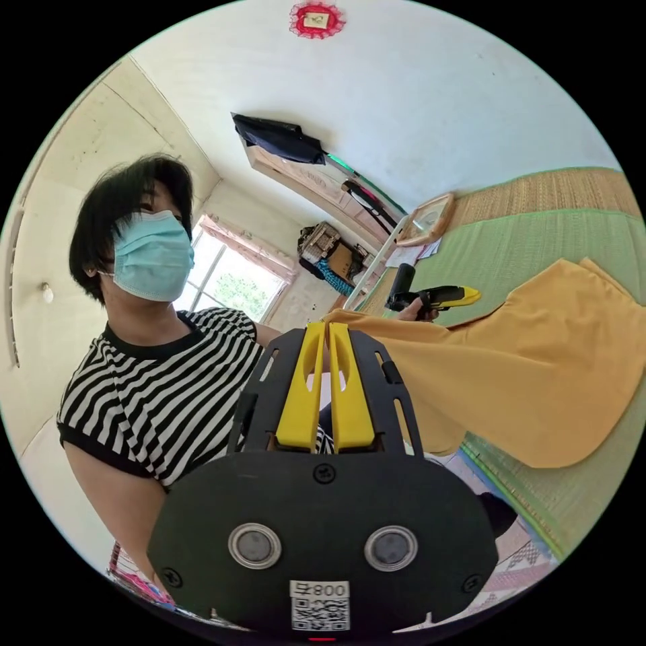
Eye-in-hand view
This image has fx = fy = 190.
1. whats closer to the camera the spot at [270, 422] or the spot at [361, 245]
the spot at [270, 422]
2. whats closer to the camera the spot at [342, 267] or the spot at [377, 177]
the spot at [377, 177]
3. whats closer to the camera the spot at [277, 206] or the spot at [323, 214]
the spot at [323, 214]
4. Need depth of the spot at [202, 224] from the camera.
2.32 m
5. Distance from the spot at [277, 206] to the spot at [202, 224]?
1.23 m
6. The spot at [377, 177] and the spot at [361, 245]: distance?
1.17 m
